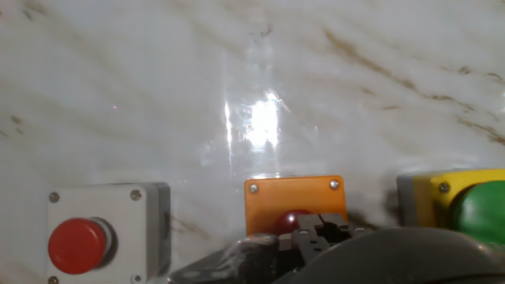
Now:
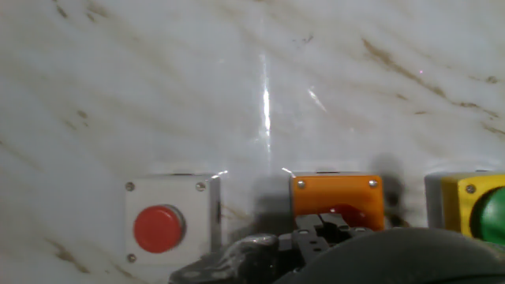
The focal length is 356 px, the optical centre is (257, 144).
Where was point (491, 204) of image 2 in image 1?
[468, 203]
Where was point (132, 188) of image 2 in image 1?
[56, 200]
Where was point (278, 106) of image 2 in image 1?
[233, 106]
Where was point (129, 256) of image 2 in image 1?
[52, 279]
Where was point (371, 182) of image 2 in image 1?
[332, 183]
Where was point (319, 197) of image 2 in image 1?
[273, 203]
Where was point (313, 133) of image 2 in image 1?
[273, 134]
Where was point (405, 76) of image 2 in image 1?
[370, 69]
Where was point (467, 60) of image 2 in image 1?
[437, 50]
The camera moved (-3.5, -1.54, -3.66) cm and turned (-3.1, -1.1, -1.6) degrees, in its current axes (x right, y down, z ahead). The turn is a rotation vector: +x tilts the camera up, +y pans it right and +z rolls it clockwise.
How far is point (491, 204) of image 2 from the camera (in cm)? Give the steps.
Match in image 1: (468, 203)
Lens distortion: small
With the camera's turn undone = (468, 203) rotated by (3.1, 1.1, 1.6) degrees = (474, 190)
Disparity in x = 474 - 491 = -17 px
Pixels from centre = 474 - 257 = 217 px
Depth = (focal length × move right - pixels from centre × move ahead) / disparity = (356 × (-3.5) - 217 × (-3.66)) / (-17) = (-1246 - (-794.22)) / (-17) = -451.78 / (-17) = 26.6 cm
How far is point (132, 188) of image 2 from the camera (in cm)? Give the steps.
Match in image 1: (56, 200)
Lens distortion: small
With the camera's turn undone = (56, 200) rotated by (3.1, 1.1, 1.6) degrees = (65, 175)
Disparity in x = 65 - 132 = -67 px
Pixels from centre = 65 - 257 = -192 px
Depth = (focal length × move right - pixels from centre × move ahead) / disparity = (356 × (-3.5) - (-192) × (-3.66)) / (-67) = (-1246 - 702.72) / (-67) = -1948.72 / (-67) = 29.1 cm
